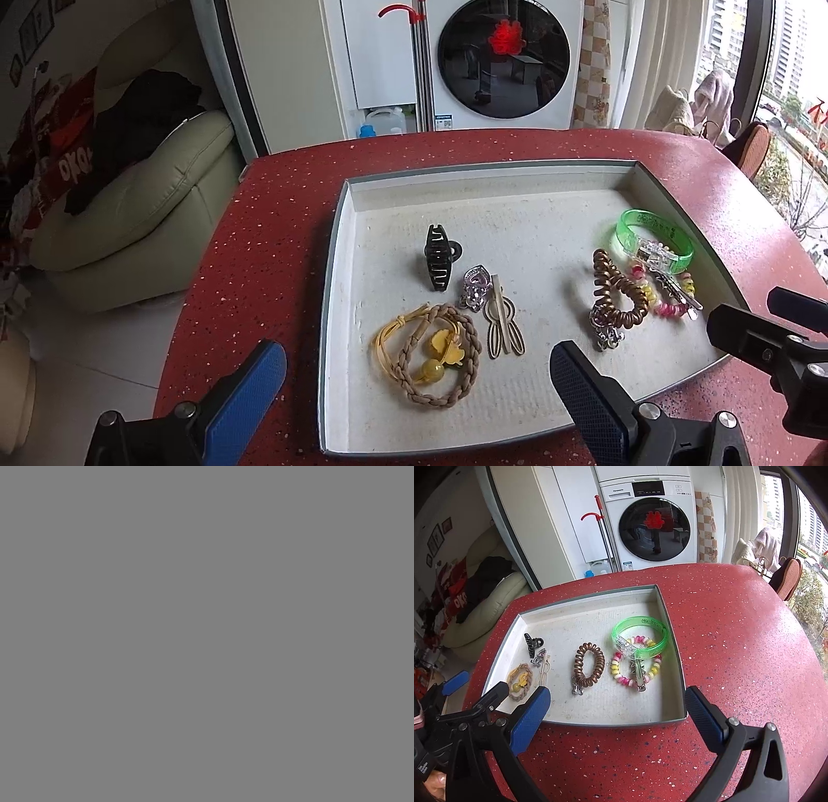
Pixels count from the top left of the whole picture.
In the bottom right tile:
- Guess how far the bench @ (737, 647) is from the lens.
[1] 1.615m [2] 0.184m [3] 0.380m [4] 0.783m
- [2]
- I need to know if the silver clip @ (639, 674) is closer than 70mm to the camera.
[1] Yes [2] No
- [2]
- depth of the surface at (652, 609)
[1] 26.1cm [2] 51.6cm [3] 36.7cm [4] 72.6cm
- [1]
